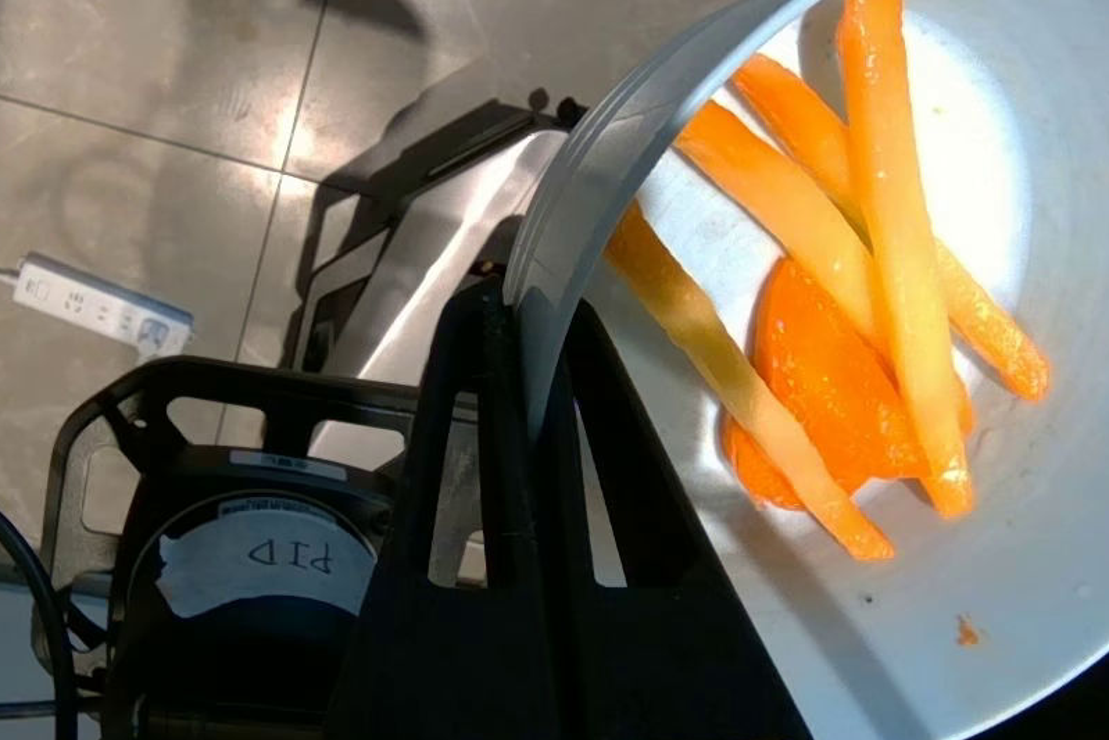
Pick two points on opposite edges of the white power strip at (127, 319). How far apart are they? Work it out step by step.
Real span ≈ 21.2 cm
Edge pixels: (19, 277), (187, 343)
Apparent span = √((187 - 19)² + (343 - 277)²) = 180 px
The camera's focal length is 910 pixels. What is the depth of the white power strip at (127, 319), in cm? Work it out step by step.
Depth = focal length × real span / apparent span = 910 × 21.2 / 180 = 107.2 cm
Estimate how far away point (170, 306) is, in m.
1.15
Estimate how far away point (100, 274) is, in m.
1.12
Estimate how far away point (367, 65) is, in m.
1.06
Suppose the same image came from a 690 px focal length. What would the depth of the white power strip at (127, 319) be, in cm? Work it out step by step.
Depth = focal length × real span / apparent span = 690 × 21.2 / 180 = 81.3 cm
